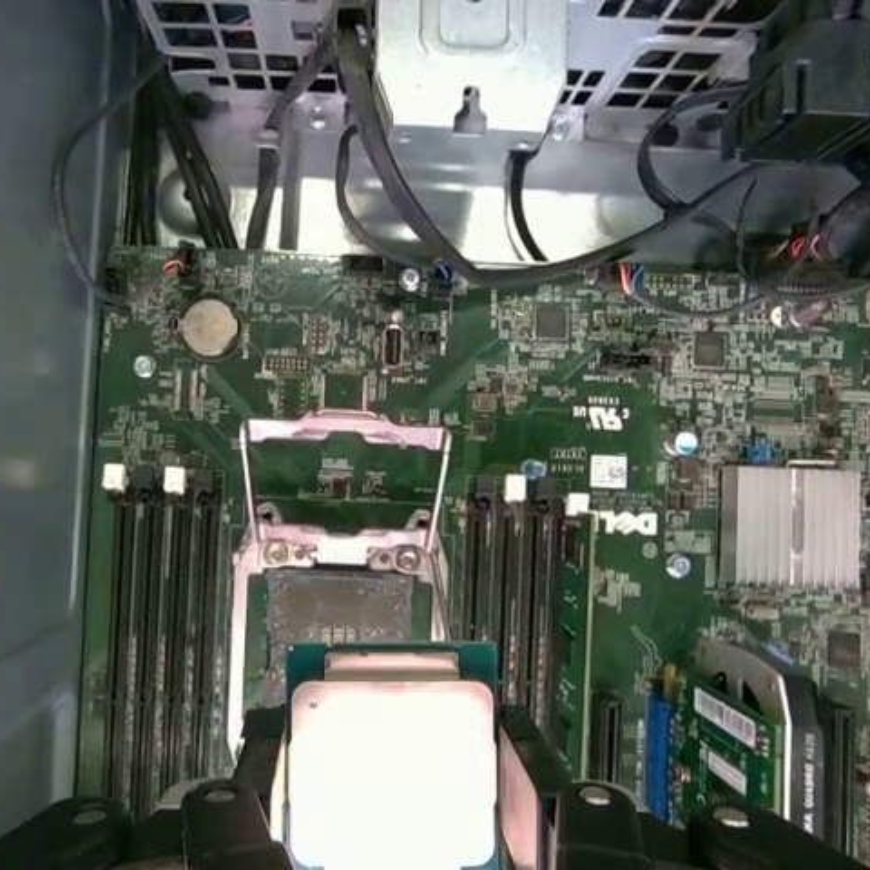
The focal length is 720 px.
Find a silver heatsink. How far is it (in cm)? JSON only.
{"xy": [791, 521], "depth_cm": 24.4}
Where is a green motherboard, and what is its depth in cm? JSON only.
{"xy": [620, 435], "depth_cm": 25.9}
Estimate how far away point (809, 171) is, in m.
0.25
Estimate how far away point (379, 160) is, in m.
0.20
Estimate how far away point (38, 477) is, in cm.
21.9
